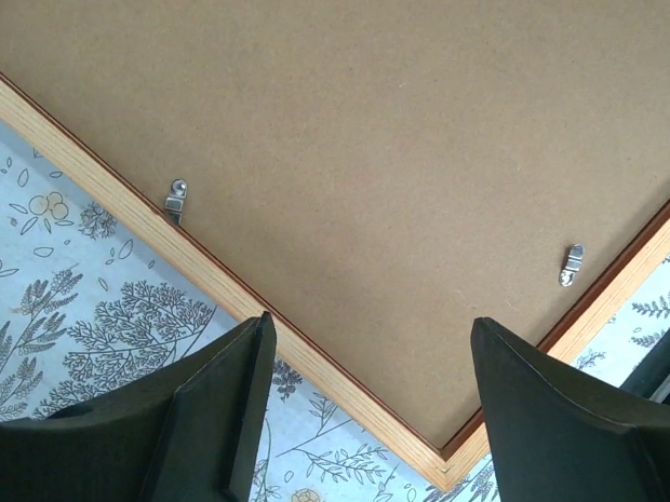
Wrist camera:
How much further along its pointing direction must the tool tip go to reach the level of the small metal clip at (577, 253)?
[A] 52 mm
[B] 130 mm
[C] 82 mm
[C]
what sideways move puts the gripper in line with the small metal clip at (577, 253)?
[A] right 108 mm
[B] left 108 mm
[A]
